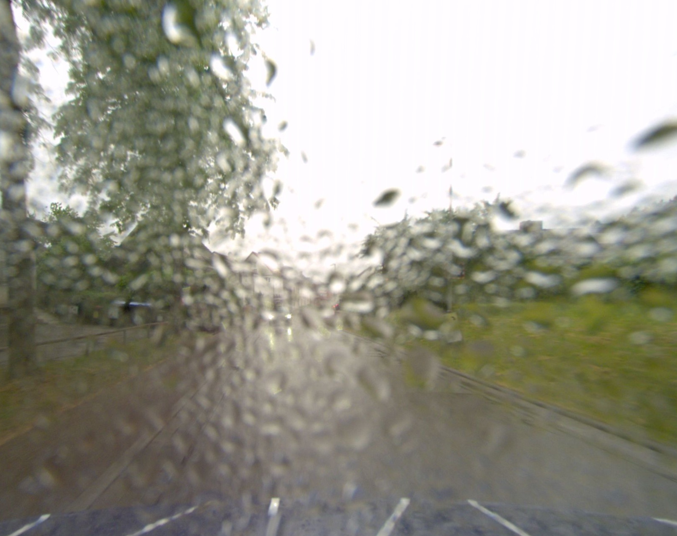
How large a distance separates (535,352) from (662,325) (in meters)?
2.89

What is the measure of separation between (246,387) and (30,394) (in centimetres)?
377

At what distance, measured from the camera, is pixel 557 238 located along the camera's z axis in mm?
35668

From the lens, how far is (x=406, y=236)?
1794 centimetres

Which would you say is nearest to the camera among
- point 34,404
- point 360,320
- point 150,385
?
point 34,404

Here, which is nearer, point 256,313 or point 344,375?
point 344,375

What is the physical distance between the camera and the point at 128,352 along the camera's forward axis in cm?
1050

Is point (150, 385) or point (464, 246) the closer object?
point (150, 385)

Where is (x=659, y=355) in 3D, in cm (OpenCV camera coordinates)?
(560, 162, 780)

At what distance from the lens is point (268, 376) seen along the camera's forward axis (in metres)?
8.81

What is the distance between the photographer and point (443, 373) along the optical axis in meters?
9.72

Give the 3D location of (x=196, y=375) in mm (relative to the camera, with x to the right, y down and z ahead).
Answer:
(-3354, 2512, 8398)

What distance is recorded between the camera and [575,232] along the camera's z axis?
37.0 m

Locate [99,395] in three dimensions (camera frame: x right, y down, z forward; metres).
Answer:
(-4.22, 2.23, 6.00)

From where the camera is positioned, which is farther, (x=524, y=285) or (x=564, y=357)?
(x=524, y=285)

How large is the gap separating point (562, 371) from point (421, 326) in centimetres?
1013

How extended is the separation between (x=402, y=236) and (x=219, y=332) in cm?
1098

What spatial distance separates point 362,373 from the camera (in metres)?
9.30

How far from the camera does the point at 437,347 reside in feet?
44.9

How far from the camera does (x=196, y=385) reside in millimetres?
7412

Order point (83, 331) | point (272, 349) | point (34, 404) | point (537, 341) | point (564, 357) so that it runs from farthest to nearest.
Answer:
point (83, 331), point (272, 349), point (537, 341), point (564, 357), point (34, 404)

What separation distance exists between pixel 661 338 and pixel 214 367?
9720 mm

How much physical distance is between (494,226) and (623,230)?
1009 inches
